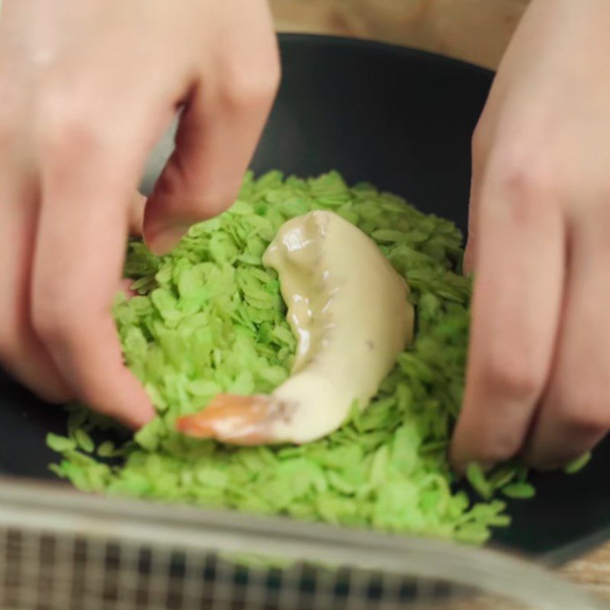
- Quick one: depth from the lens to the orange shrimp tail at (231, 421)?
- The depth is 39.1 centimeters.
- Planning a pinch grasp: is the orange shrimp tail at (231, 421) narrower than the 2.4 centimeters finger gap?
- Yes
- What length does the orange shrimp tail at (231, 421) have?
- I'd say 2.6 centimeters.
